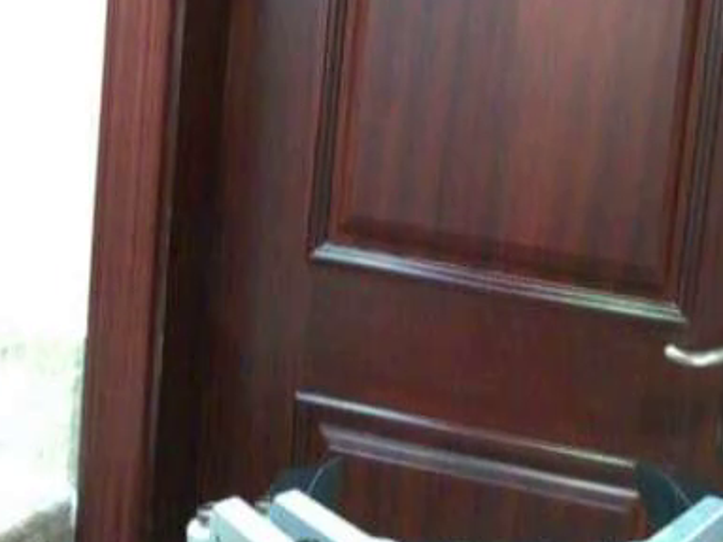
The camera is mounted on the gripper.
Query: The dark wooden door at <527, 135> — depth?
Result: 664 mm
Query: What depth does the camera see the point at <374, 524> at?
Result: 714 mm
Query: Tell me how far into the scene the point at <648, 118> sits, measured from the camera.
Result: 629 mm
Query: Compute the depth of the point at <138, 337> in camera coordinates.
Result: 662 mm
Query: The point at <635, 333> — depth?
Result: 635 mm
Query: what is distance of the point at <199, 76> to the camera
Result: 690 mm
